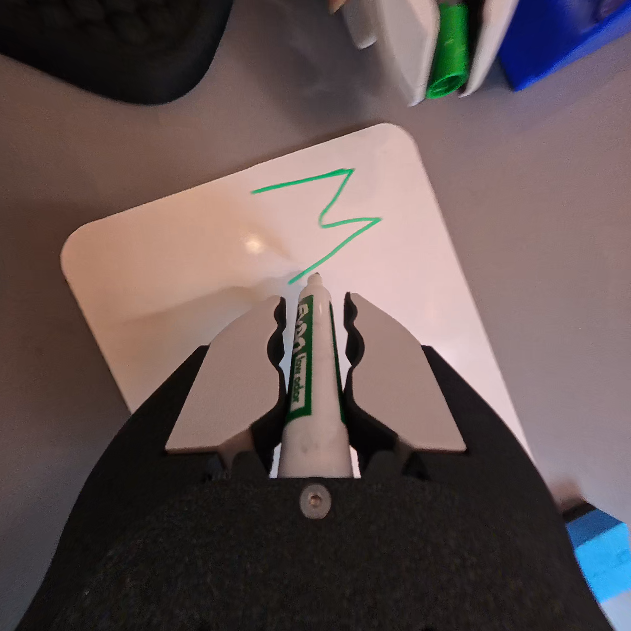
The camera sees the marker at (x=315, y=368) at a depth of 82 mm.
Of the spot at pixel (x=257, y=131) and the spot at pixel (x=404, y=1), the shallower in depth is the spot at pixel (x=404, y=1).
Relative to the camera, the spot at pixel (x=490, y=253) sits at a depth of 192 mm.
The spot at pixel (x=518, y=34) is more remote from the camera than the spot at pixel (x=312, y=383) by 91 mm.
